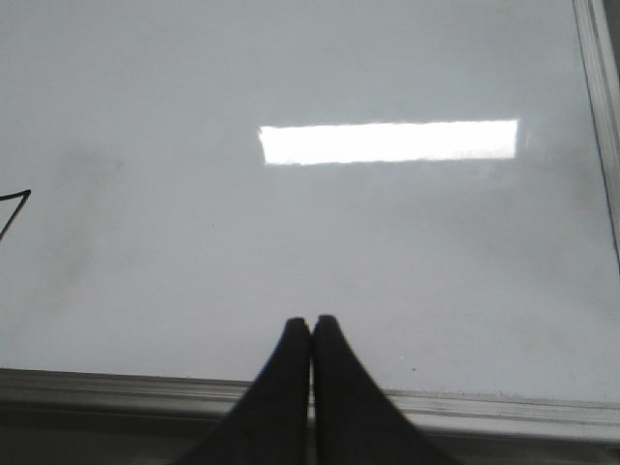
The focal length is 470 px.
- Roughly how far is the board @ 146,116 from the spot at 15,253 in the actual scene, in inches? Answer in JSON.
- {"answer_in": 4.7}
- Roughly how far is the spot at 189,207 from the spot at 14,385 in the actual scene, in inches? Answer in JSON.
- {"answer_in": 5.5}
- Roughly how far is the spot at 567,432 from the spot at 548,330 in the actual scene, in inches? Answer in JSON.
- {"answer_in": 2.0}
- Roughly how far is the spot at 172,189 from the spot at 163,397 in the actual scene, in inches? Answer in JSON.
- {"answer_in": 4.9}
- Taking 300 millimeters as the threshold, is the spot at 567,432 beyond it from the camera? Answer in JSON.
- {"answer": false}
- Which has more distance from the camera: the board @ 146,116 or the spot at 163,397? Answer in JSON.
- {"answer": "board @ 146,116"}
